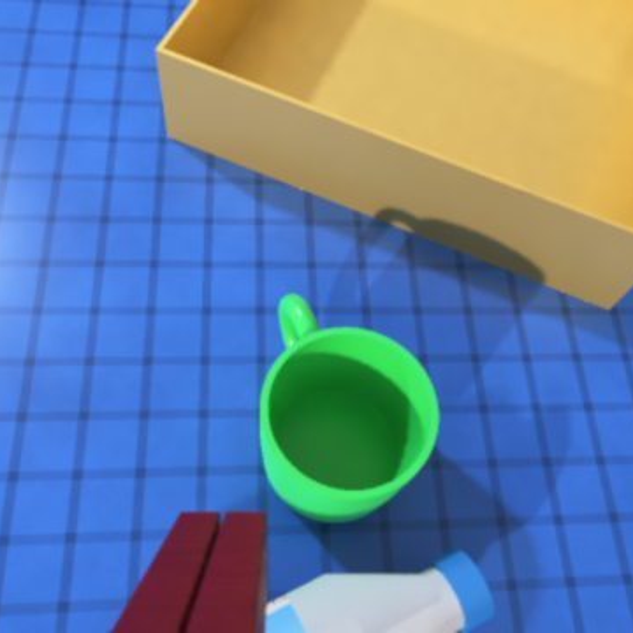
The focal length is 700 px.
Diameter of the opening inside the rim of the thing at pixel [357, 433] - 7 cm
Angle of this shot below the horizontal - 63°
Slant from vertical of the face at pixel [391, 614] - 63°
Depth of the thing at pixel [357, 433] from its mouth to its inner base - 6 cm
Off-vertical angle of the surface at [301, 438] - 90°
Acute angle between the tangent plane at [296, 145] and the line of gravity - 0°
